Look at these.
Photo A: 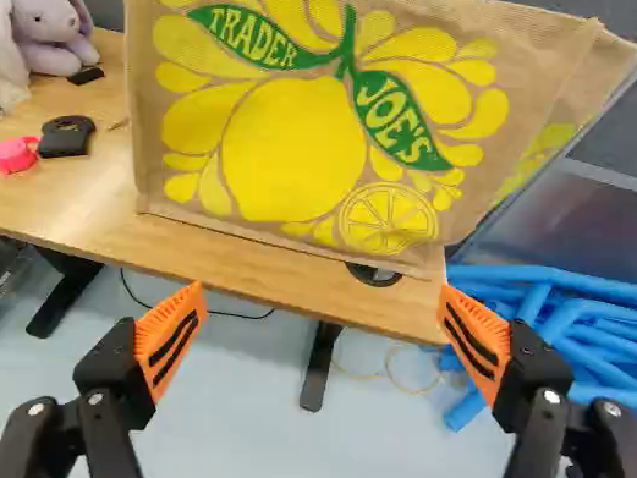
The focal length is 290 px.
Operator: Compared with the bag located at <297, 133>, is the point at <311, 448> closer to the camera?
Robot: No
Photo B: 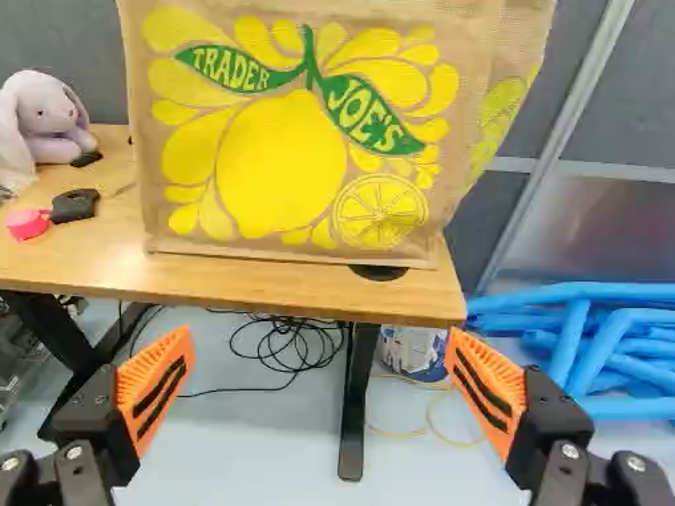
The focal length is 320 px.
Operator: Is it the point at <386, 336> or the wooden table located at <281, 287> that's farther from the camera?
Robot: The point at <386, 336>, by depth.
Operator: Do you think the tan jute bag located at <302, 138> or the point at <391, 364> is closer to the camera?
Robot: The tan jute bag located at <302, 138> is closer.
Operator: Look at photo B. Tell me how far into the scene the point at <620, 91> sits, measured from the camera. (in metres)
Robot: 0.810 m from the camera.
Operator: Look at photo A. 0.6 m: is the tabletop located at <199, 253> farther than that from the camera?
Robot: No
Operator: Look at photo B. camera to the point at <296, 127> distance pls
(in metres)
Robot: About 0.413 m.
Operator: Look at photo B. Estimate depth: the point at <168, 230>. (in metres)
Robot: Maybe 0.451 m.
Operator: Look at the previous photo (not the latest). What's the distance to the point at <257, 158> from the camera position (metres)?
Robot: Depth: 0.362 m.
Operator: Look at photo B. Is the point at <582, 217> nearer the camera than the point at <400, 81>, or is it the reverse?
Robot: Pretty sure it's the point at <400, 81>.
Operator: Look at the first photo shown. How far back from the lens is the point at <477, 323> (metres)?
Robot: About 0.141 m from the camera.
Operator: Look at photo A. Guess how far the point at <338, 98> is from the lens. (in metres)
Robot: Roughly 0.319 m from the viewpoint.
